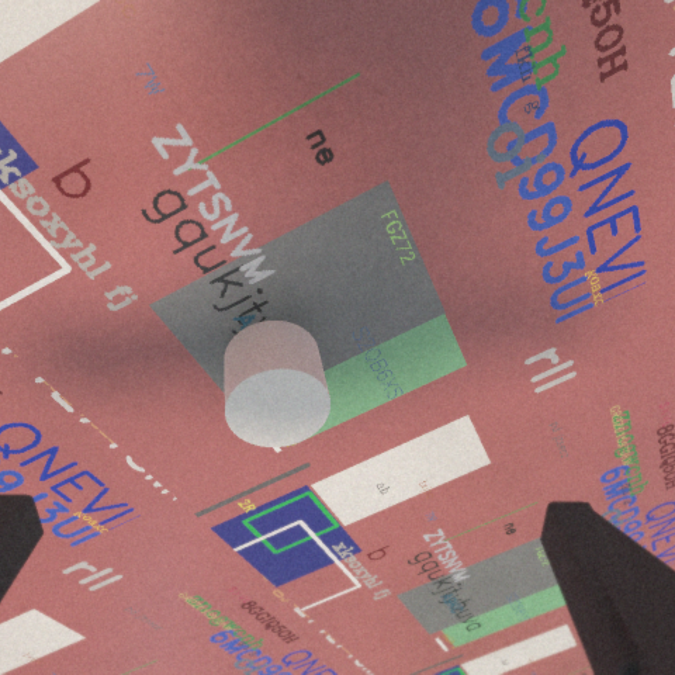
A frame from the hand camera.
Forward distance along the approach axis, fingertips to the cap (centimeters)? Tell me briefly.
4.6 centimeters in the pointing direction.
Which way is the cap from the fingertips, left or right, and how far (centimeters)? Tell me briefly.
Approximately 0.7 centimeters to the left.
